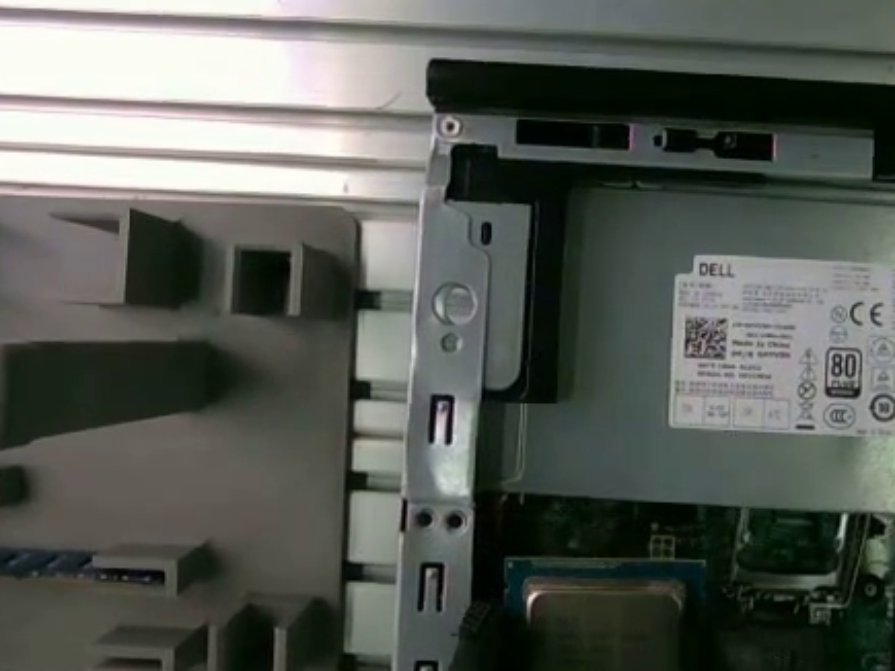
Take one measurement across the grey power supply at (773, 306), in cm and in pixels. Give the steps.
Actual size ≈ 7.8 cm
Opposite edges: (762, 505), (781, 187)
Apparent size = sqrt((781 - 762)^2 + (505 - 187)^2) = 319 px
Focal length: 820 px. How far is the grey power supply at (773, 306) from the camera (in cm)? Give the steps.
Distance from the camera = focal length * actual size / apparent size = 820 * 7.8 / 319 = 20.1 cm
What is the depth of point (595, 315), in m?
0.199
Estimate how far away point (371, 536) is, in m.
0.354
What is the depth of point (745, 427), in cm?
19.8
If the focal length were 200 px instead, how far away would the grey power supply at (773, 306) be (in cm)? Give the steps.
Distance from the camera = focal length * actual size / apparent size = 200 * 7.8 / 319 = 4.9 cm
